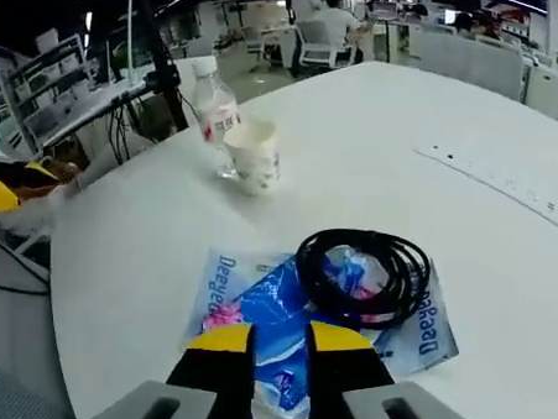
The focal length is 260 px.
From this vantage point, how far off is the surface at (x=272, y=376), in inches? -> 6.1 inches
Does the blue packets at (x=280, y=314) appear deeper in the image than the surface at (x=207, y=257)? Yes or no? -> no
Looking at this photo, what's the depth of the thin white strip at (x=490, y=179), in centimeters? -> 29.3 centimeters
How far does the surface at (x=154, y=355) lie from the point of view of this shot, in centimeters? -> 19.2 centimeters
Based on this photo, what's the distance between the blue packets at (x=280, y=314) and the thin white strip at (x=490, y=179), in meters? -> 0.352 meters
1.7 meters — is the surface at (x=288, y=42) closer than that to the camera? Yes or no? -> no
